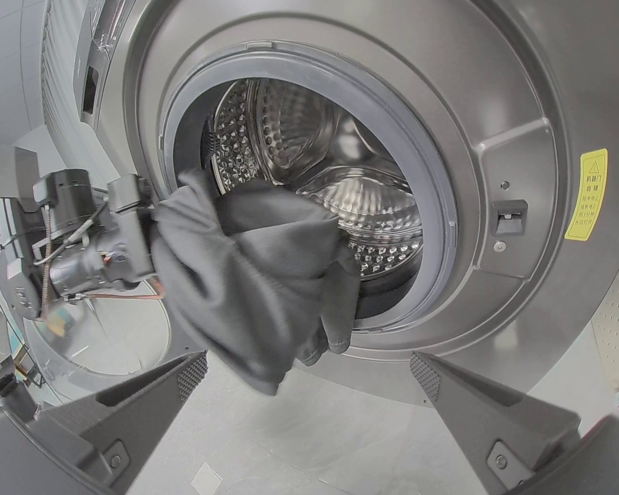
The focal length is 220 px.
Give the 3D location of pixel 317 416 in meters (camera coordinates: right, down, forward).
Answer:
(0.023, 0.408, 0.450)

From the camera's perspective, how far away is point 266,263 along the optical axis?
5.42 inches

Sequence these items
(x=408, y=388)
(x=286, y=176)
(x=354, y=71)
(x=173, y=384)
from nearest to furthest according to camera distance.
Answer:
(x=173, y=384), (x=354, y=71), (x=408, y=388), (x=286, y=176)

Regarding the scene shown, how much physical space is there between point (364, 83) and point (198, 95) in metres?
0.126

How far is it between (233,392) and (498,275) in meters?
0.724

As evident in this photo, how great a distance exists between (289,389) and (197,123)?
627 millimetres

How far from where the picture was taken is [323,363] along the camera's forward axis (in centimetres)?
42.3

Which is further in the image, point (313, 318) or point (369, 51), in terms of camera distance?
point (313, 318)

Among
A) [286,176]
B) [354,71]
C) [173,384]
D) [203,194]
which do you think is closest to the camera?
[173,384]

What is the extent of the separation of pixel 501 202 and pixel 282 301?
143mm

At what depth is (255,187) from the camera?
18.4 cm

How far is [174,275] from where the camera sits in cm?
12.7

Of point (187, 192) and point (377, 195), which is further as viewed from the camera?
point (377, 195)

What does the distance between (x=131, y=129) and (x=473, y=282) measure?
1.284 ft

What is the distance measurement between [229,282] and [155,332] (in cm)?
34.2

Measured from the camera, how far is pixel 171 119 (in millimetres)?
164

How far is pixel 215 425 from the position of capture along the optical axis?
1.646ft

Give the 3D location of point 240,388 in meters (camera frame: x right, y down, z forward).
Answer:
(-0.211, 0.437, 0.590)

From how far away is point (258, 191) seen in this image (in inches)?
7.03

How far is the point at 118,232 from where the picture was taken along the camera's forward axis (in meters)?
0.138

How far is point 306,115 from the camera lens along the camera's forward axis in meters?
0.400

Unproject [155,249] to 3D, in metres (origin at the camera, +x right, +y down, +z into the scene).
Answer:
(-0.106, 0.001, 0.131)
